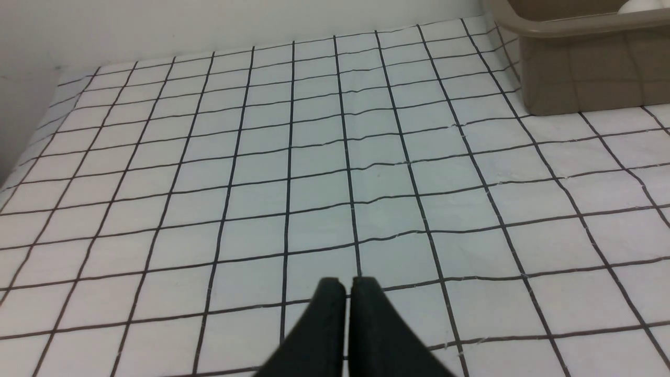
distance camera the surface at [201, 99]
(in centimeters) It's 48.1 centimeters away.
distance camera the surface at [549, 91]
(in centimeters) It's 36.4 centimeters away.
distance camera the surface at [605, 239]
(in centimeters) It's 28.7 centimeters away.
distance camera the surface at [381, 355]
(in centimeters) It's 8.0 centimeters away.
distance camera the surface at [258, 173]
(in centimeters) It's 37.9 centimeters away.
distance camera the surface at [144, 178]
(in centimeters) It's 39.4 centimeters away.
